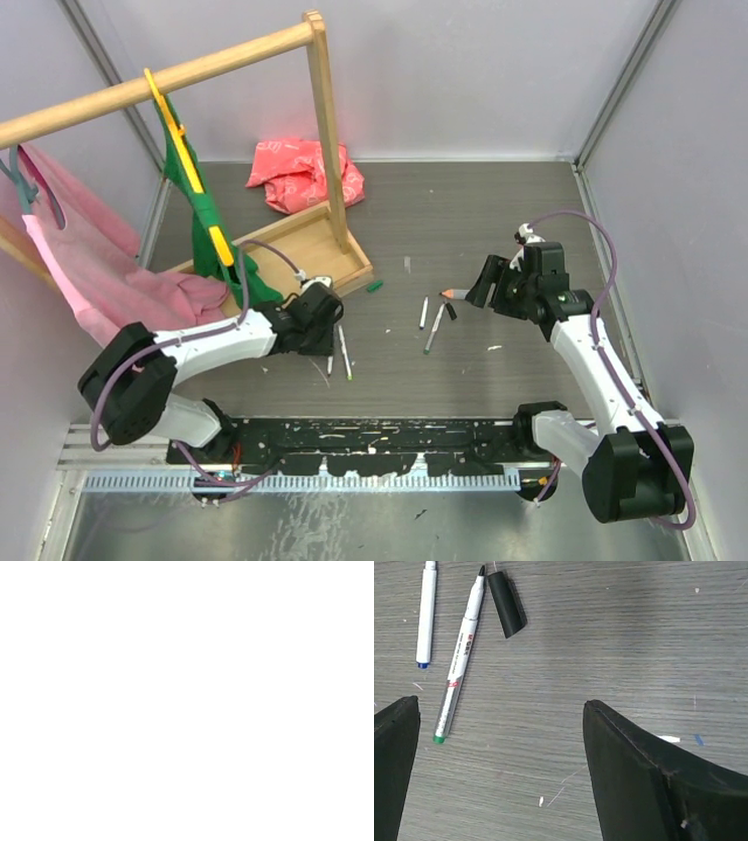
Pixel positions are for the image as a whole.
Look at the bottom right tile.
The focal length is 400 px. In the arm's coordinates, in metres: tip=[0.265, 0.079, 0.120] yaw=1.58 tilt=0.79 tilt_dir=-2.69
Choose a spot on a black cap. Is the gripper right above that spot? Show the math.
Black cap: pixel (508, 605)
Where the gripper would land: (573, 657)
Gap right in the picture ≈ -0.040 m
Gap up in the picture ≈ 0.032 m
Picture right, in the arm's axes = (cos(yaw), sin(yaw)) = (cos(1.58), sin(1.58)) = (-0.009, 1.000)
Picture up, in the arm's axes = (-sin(yaw), cos(yaw)) = (-1.000, -0.009)
Move = gap right × picture right + gap up × picture up = -0.040 × (-0.009, 1.000) + 0.032 × (-1.000, -0.009) = (-0.032, -0.040) m
New position = tip + move = (0.265, 0.079) + (-0.032, -0.040) = (0.233, 0.039) m
Length of the move = √((-0.032)² + (-0.040)²) = 0.051 m
Lined up (within 0.02 m)? 0.051 ≥ 0.02, so no
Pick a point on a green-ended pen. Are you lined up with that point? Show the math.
Green-ended pen: pixel (459, 659)
Where the gripper would land: (573, 657)
Gap right in the picture ≈ -0.078 m
Gap up in the picture ≈ -0.005 m
Picture right, in the arm's axes = (cos(yaw), sin(yaw)) = (cos(1.58), sin(1.58)) = (-0.009, 1.000)
Picture up, in the arm's axes = (-sin(yaw), cos(yaw)) = (-1.000, -0.009)
Move = gap right × picture right + gap up × picture up = -0.078 × (-0.009, 1.000) + (-0.005) × (-1.000, -0.009) = (0.006, -0.078) m
New position = tip + move = (0.265, 0.079) + (0.006, -0.078) = (0.271, 0.001) m
Length of the move = √(0.006² + (-0.078)²) = 0.078 m
Lined up (within 0.02 m)? 0.078 ≥ 0.02, so no
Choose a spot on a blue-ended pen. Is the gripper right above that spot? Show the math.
Blue-ended pen: pixel (425, 608)
Where the gripper would land: (573, 657)
Gap right in the picture ≈ -0.104 m
Gap up in the picture ≈ 0.029 m
Picture right, in the arm's axes = (cos(yaw), sin(yaw)) = (cos(1.58), sin(1.58)) = (-0.009, 1.000)
Picture up, in the arm's axes = (-sin(yaw), cos(yaw)) = (-1.000, -0.009)
Move = gap right × picture right + gap up × picture up = -0.104 × (-0.009, 1.000) + 0.029 × (-1.000, -0.009) = (-0.028, -0.104) m
New position = tip + move = (0.265, 0.079) + (-0.028, -0.104) = (0.237, -0.025) m
Length of the move = √((-0.028)² + (-0.104)²) = 0.108 m
Lined up (within 0.02 m)? 0.108 ≥ 0.02, so no
